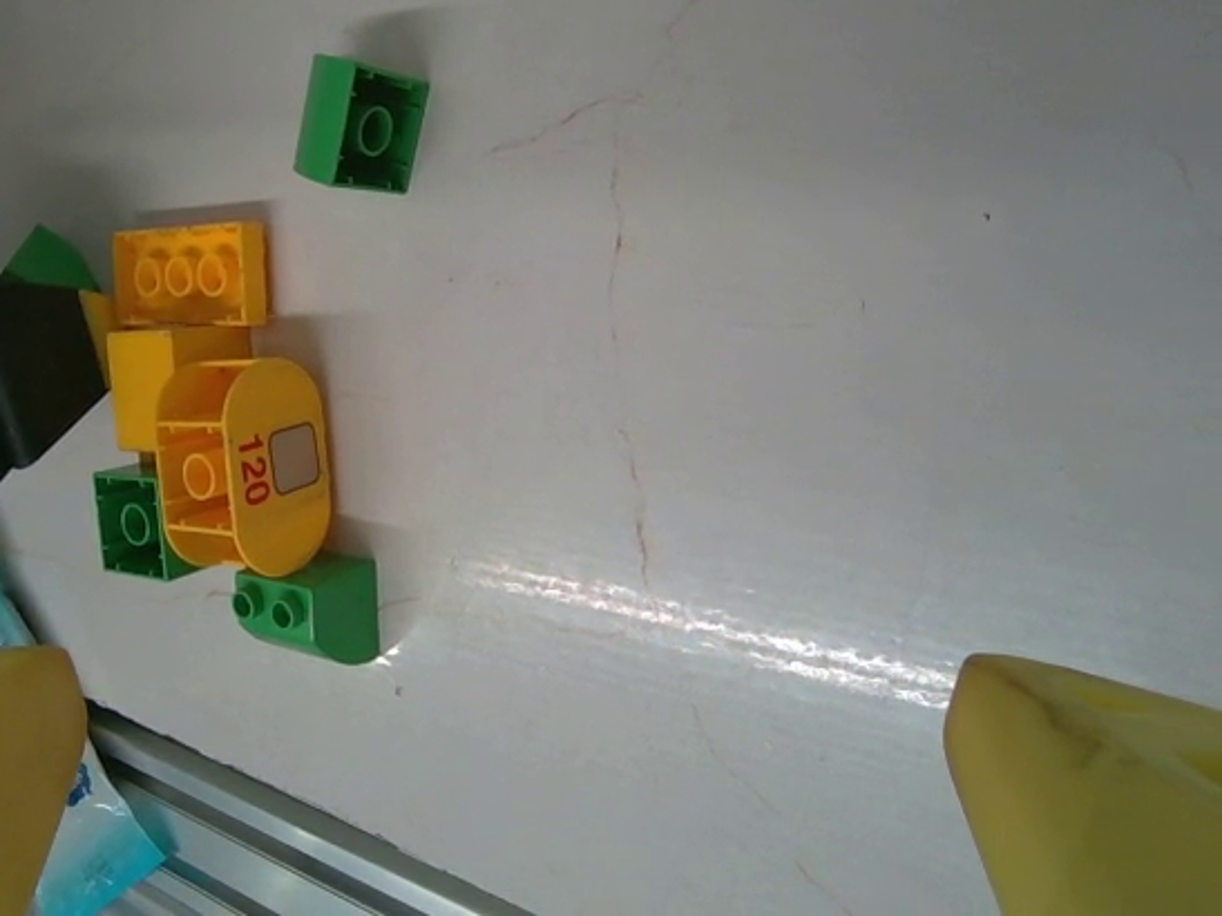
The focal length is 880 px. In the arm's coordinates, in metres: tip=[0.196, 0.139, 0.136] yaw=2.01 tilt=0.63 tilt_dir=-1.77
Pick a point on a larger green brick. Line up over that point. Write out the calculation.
Larger green brick: at (137, 548)
Where the gripper would land: (791, 478)
Gap right in the picture ≈ -0.189 m
Gap up in the picture ≈ -0.038 m
Picture right, in the arm's axes = (cos(yaw), sin(yaw)) = (cos(2.01), sin(2.01)) = (-0.425, 0.905)
Picture up, in the arm's axes = (-sin(yaw), cos(yaw)) = (-0.905, -0.425)
Move = gap right * picture right + gap up * picture up = -0.189 * (-0.425, 0.905) + (-0.038) * (-0.905, -0.425) = (0.115, -0.155) m
Target = tip + move = (0.196, 0.139) + (0.115, -0.155) = (0.311, -0.016) m
Length of the move = sqrt(0.115^2 + (-0.155)^2) = 0.193 m
Lined up to begin with (within 0.02 m)? 0.193 >= 0.02, so no
